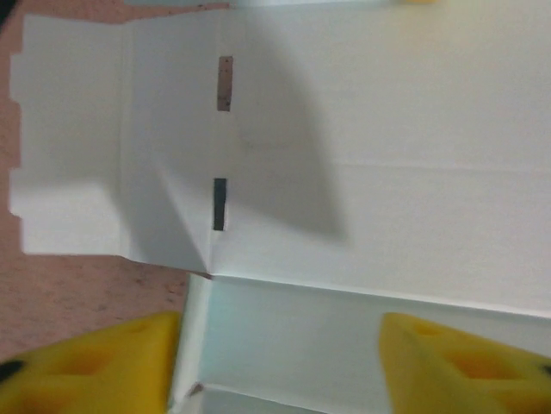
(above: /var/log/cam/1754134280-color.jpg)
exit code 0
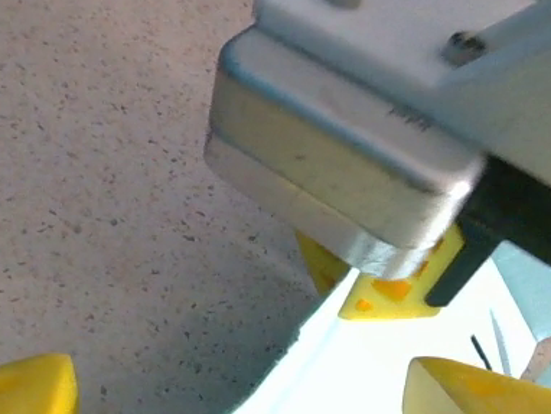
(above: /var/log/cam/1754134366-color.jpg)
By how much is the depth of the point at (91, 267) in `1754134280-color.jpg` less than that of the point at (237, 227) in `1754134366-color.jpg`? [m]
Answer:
0.088 meters
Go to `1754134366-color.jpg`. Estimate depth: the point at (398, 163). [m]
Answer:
0.075 meters
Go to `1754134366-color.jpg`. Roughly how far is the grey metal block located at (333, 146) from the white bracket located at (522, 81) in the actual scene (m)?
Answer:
0.025 meters
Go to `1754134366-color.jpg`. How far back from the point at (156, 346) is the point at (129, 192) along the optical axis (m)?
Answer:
0.039 meters
